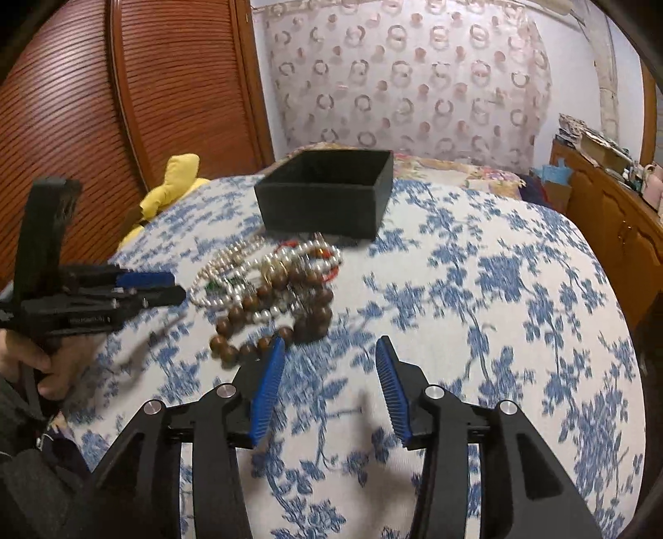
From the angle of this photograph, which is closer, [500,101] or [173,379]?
[173,379]

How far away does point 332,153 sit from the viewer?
315 mm

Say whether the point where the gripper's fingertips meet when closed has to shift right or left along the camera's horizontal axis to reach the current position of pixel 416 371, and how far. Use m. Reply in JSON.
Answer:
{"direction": "right", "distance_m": 0.032}

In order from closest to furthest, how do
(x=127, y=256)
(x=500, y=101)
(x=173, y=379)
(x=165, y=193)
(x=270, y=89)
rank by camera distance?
(x=173, y=379), (x=127, y=256), (x=165, y=193), (x=500, y=101), (x=270, y=89)

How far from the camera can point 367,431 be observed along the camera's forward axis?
122 mm

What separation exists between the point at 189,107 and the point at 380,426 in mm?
1201

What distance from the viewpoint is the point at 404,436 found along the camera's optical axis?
0.205ft

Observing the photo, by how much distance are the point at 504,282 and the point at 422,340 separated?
101 millimetres

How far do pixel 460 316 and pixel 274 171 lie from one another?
0.807ft

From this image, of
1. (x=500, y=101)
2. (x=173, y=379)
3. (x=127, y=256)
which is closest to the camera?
(x=173, y=379)

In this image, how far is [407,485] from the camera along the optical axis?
9.5 cm

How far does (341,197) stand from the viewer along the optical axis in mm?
224

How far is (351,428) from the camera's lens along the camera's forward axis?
124 millimetres

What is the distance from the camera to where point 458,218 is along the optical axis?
10.39 inches

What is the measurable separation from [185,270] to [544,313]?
353 mm

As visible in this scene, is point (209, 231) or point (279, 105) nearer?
point (209, 231)

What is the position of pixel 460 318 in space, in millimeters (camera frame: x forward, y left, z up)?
(168, -95, -28)

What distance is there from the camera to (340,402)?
137mm

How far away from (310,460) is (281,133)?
249.5 cm

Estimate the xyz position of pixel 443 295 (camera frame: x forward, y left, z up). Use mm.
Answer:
(186, -88, -12)

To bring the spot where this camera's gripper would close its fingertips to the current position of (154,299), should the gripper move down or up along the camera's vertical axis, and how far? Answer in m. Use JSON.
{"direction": "up", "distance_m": 0.022}

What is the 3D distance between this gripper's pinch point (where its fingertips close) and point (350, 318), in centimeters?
5.5

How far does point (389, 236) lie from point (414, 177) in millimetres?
966

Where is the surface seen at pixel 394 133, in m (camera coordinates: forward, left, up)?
(1.774, -0.518, 1.182)

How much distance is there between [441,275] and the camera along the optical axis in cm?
20.1

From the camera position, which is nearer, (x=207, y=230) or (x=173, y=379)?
(x=173, y=379)

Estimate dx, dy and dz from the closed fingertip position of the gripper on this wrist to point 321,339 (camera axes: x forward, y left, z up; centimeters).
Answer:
(4.1, 0.7, -0.4)
